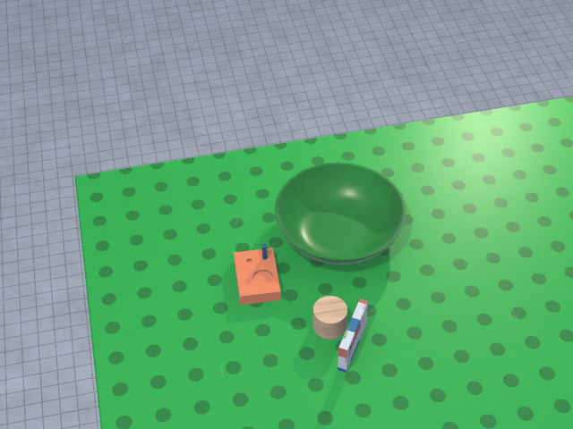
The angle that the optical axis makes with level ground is 48°.
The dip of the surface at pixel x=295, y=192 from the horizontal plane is 55°.
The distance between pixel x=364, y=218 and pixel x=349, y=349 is 203 mm.
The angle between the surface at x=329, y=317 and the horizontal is 1°.
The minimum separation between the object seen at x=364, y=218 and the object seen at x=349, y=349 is 55 mm.
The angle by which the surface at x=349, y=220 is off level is 0°.
